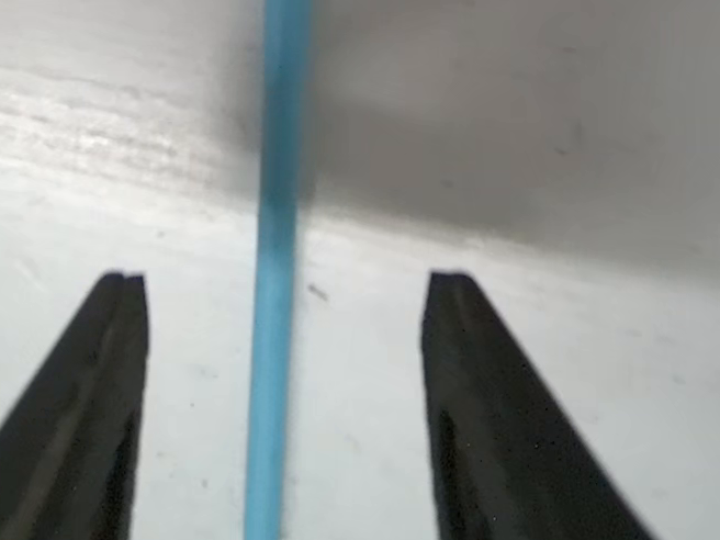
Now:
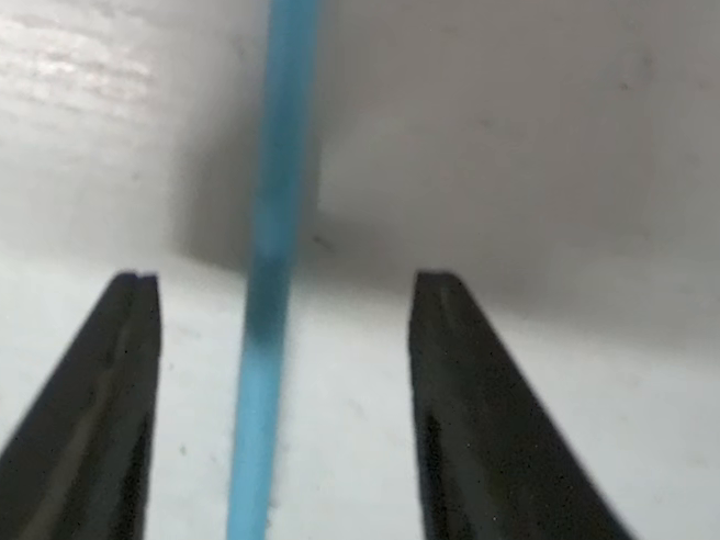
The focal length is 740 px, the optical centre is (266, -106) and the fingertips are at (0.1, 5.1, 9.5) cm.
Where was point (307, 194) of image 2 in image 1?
[302, 249]
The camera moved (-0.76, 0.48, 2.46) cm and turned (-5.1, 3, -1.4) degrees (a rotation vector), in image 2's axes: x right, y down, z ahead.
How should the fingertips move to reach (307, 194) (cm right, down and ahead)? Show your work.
In image 1: (302, 249)
Lens distortion: small
With the camera's turn undone = (302, 249) rotated by (5.1, -3, 1.4) degrees = (255, 171)
Parallax in x = 255 - 307 = -52 px
Pixels from centre = 255 - 266 = -11 px
Depth = (focal length × move right - pixels from centre × move ahead) / parallax = (740 × (-0.76) - (-11) × 2.46) / (-52) = (-562.4 - (-27.06)) / (-52) = -535.34 / (-52) = 10.3 cm
Right of the camera ≈ 0.6 cm
Down from the camera ≈ 3.9 cm
Offset = (right, down, depth) - fingertips = (0.6, 3.9, 10.3) - (0.1, 5.1, 9.5) = (0.5, -1.2, 0.8) cm
Between the fingers? maybe
